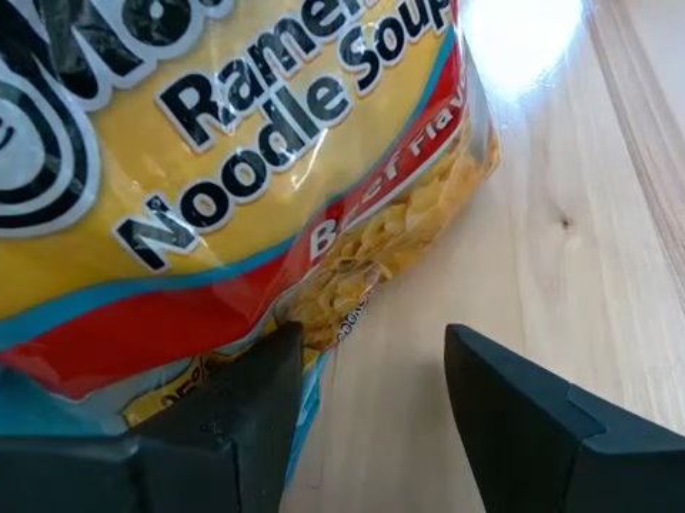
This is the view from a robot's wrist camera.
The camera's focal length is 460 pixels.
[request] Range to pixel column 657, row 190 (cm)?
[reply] 15.5
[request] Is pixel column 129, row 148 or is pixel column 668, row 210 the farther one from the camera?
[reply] pixel column 668, row 210
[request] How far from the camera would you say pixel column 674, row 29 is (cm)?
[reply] 21.6
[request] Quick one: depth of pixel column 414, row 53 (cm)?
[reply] 8.7
